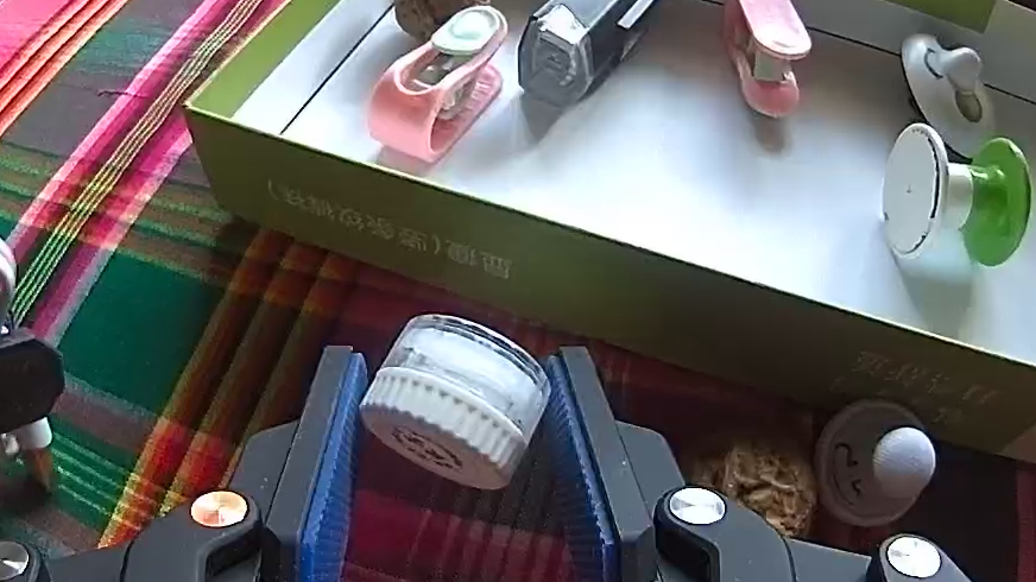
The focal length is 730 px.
required jaw opening for the small white ribbed-lid jar at (455, 398) = 25 mm
camera range to the small white ribbed-lid jar at (455, 398) = 102 mm
the green-edged box at (667, 221) to the pink clip at (765, 33) dist = 62 mm
the pink clip at (765, 33) depth estimate = 185 mm
